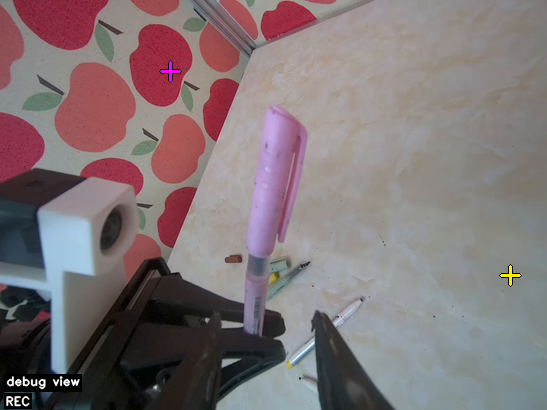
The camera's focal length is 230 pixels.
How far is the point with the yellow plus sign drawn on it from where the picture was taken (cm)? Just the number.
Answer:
19.9
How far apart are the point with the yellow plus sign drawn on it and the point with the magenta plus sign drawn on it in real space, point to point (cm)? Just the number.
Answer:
72.4
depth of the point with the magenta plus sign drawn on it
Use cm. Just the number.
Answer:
58.8
